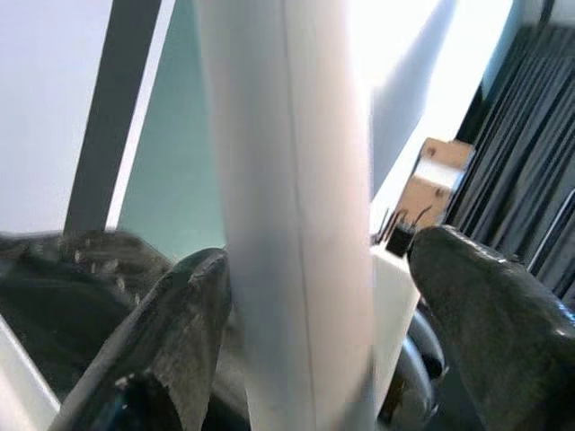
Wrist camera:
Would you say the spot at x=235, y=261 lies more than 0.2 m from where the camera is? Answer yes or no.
No.
